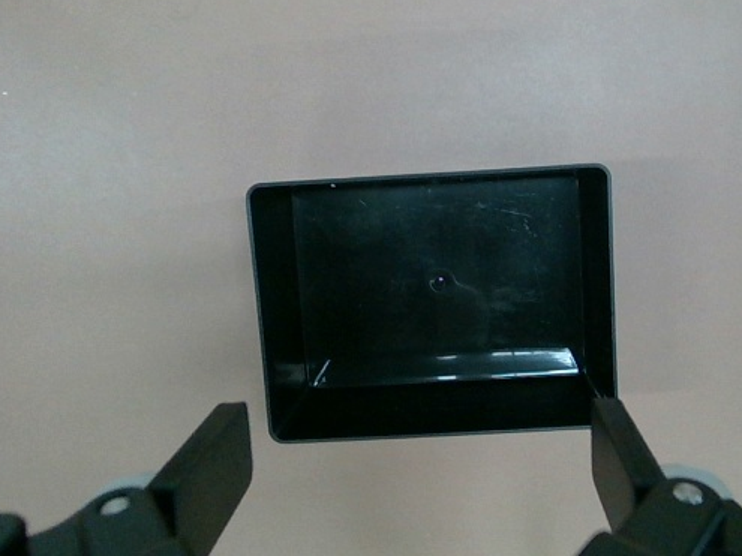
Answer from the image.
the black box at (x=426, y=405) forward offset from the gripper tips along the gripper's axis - 37.9 cm
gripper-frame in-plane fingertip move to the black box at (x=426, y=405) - left: 1.8 cm and down: 18.6 cm
